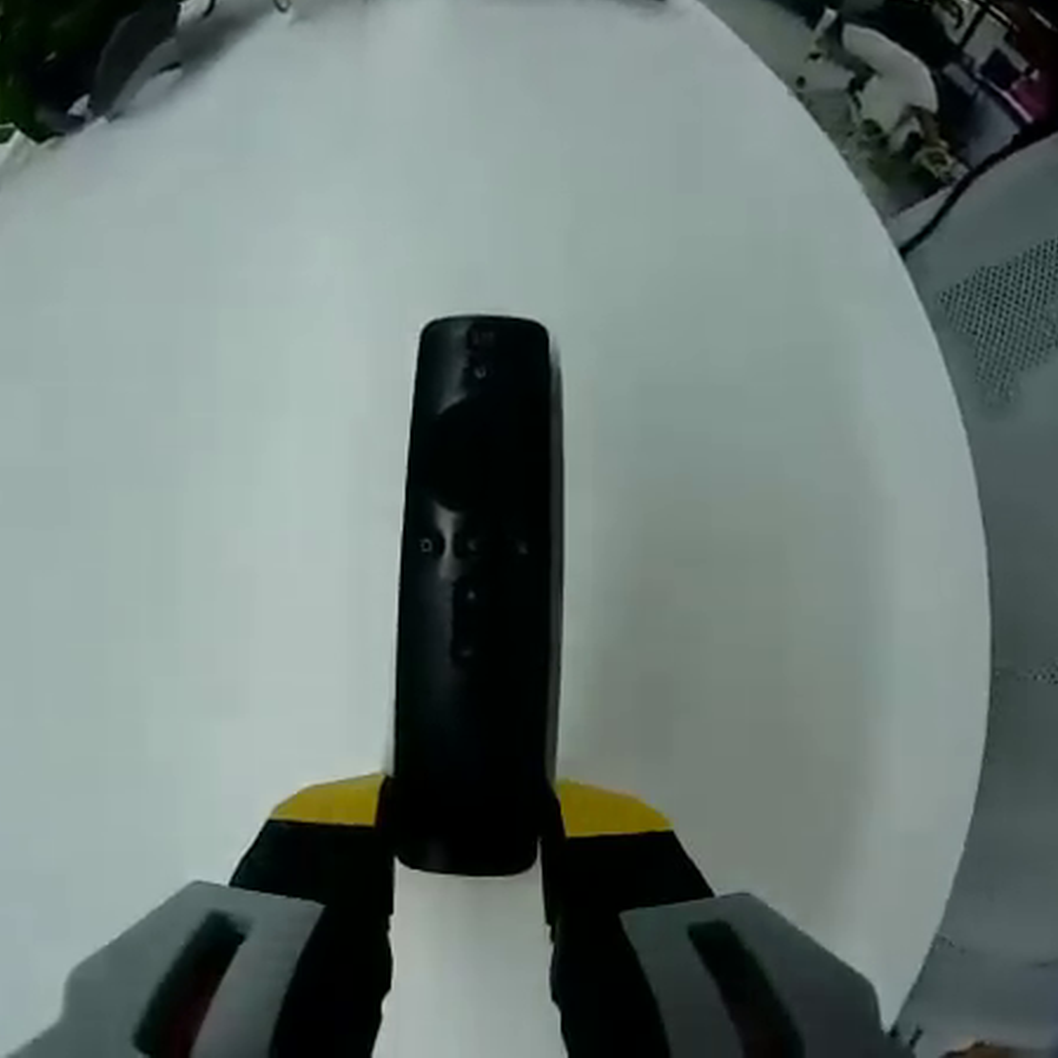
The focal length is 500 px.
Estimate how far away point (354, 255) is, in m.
0.158
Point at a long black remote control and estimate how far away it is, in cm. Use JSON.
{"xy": [481, 538], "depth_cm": 11.7}
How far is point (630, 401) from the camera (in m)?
0.144
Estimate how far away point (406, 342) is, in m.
0.150
